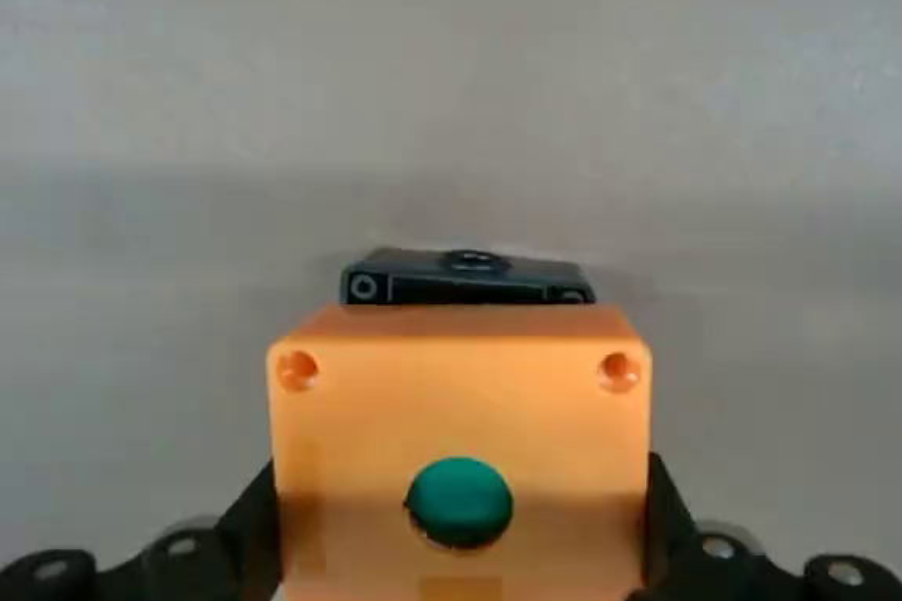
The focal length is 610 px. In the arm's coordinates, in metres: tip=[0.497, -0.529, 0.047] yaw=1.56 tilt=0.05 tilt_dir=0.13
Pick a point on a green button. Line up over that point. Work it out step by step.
Green button: at (460, 498)
Where the gripper would land: (472, 466)
Offset right in the image: about -0.001 m
Offset up in the image: about 0.008 m (measured parallel to the ground, though from here the point appears below the landing spot)
Image right, in the arm's axes = (cos(yaw), sin(yaw)) = (cos(1.56), sin(1.56)) = (0.011, 1.000)
Image up, in the arm's axes = (-sin(yaw), cos(yaw)) = (-1.000, 0.011)
Move = offset right * image right + offset up * image up = -0.001 * (0.011, 1.000) + 0.008 * (-1.000, 0.011) = (-0.008, -0.001) m
Goal = tip + move = (0.497, -0.529) + (-0.008, -0.001) = (0.489, -0.530) m
Length of the move = sqrt((-0.008)^2 + (-0.001)^2) = 0.008 m
Lined up to begin with (within 0.02 m)? 0.008 < 0.02, so yes
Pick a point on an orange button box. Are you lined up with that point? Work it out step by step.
Orange button box: at (460, 418)
Where the gripper would land: (472, 466)
Offset right in the image: about 0.000 m
Offset up in the image: about 0.026 m
Image right, in the arm's axes = (cos(yaw), sin(yaw)) = (cos(1.56), sin(1.56)) = (0.011, 1.000)
Image up, in the arm's axes = (-sin(yaw), cos(yaw)) = (-1.000, 0.011)
Move = offset right * image right + offset up * image up = 0.000 * (0.011, 1.000) + 0.026 * (-1.000, 0.011) = (-0.026, 0.000) m
Goal = tip + move = (0.497, -0.529) + (-0.026, 0.000) = (0.471, -0.529) m
Length of the move = sqrt((-0.026)^2 + 0.000^2) = 0.026 m
Lined up (within 0.02 m)? 0.026 >= 0.02, so no
